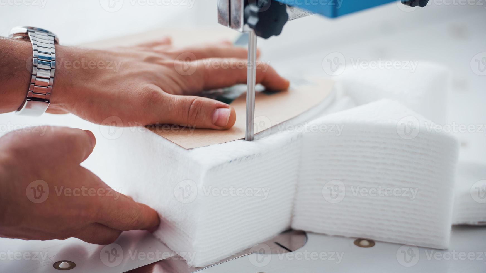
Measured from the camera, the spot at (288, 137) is 19.1 inches away.
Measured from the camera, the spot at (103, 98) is 19.5 inches away.
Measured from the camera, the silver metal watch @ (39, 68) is 19.5 inches away.
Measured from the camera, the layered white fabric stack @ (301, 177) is 19.8 inches away.
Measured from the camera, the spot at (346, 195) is 19.6 inches away.
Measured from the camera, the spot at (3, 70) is 19.2 inches away.
